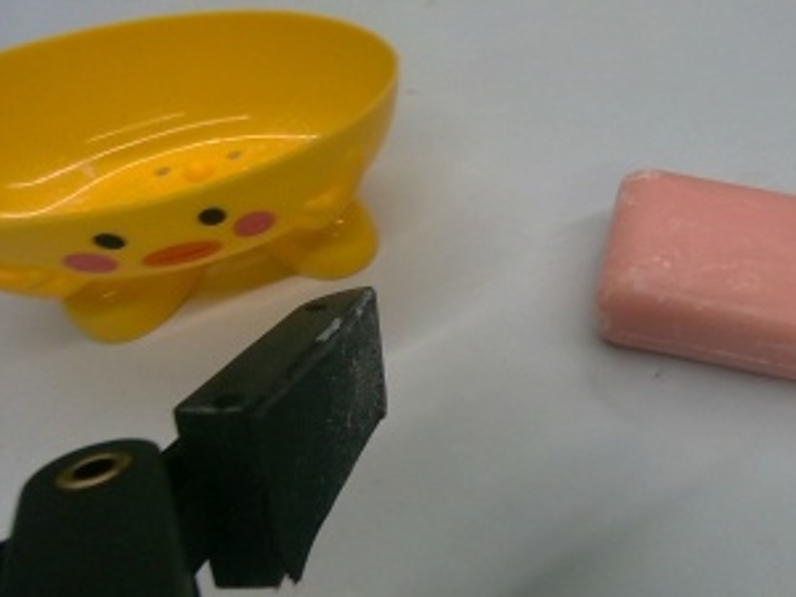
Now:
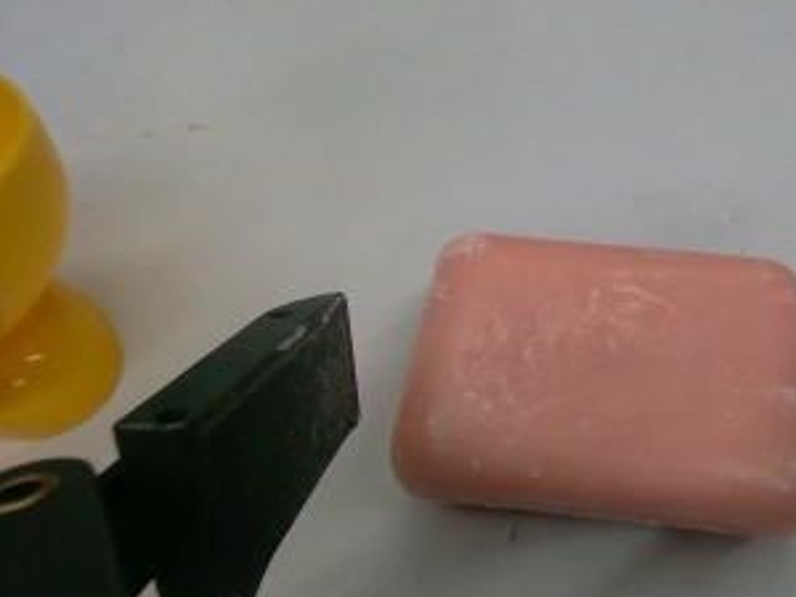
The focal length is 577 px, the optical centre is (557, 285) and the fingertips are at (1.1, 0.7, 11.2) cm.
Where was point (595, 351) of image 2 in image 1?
[737, 242]
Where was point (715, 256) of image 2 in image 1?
out of view
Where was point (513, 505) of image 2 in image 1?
[670, 340]
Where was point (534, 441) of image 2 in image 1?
[699, 288]
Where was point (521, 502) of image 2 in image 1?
[679, 334]
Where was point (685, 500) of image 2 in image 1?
[793, 335]
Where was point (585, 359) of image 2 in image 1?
[730, 246]
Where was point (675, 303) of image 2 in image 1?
[789, 222]
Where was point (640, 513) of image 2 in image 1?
[760, 346]
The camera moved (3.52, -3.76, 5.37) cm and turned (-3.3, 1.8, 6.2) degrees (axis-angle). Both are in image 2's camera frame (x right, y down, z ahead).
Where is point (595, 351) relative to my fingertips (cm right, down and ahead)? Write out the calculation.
Same point in image 1: (737, 242)
Lens distortion: small
Corrected for the turn = (737, 242) rotated by (3.3, -1.8, -6.2) degrees = (711, 191)
Parallax in y = 191 - 351 = -160 px
Pixels from centre = 191 - 285 = -94 px
Depth = (focal length × move down - pixels from centre × move ahead) / parallax = (577 × (-3.76) - (-94) × 5.37) / (-160) = (-2169.52 - (-504.78)) / (-160) = -1664.74 / (-160) = 10.4 cm
Right of the camera = (x - centre x) × depth / focal length = (595 - 557) × 10.4 / 577 = 0.7 cm
Down from the camera = (y - centre y) × depth / focal length = (351 - 285) × 10.4 / 577 = 1.2 cm
From the fingertips = (right, down, depth) - fingertips = (0.7, 1.2, 10.4) - (1.1, 0.7, 11.2) = (-0.4, 0.5, -0.8) cm
Between the fingers? yes
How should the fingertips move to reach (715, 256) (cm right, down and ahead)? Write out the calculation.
Same point in image 1: out of view, so can't triangulate
Depth ≈ 11.8 cm
Right of the camera = (x - centre x) × depth / focal length = (715 - 557) × 11.8 / 577 = 3.2 cm
Down from the camera = (y - centre y) × depth / focal length = (256 - 285) × 11.8 / 577 = -0.6 cm
From the fingertips = (right, down, depth) - fingertips = (3.2, -0.6, 11.8) - (1.1, 0.7, 11.2) = (2.1, -1.3, 0.6) cm
Between the fingers? maybe
